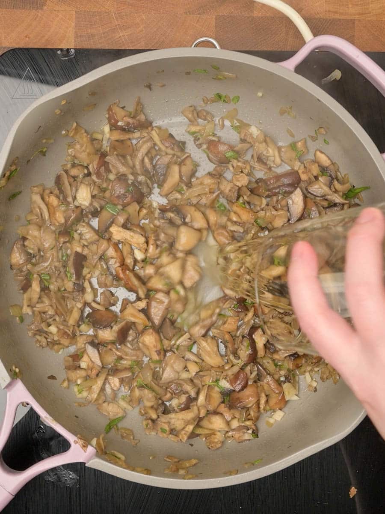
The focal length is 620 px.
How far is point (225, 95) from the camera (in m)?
0.480
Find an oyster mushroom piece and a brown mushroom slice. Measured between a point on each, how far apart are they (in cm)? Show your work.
Oyster mushroom piece: at (295, 205), depth ≈ 47.8 cm
Brown mushroom slice: at (277, 184), depth ≈ 47.7 cm
Gap across the image ≈ 2.2 cm
Depth gap = 47.8 - 47.7 = 0.1 cm
Straight-line distance = sqrt(gap across the image^2 + depth gap^2) = sqrt(2.2^2 + 0.1^2) = 2.2 cm
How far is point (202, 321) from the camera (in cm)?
47.3
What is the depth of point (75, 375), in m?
0.471
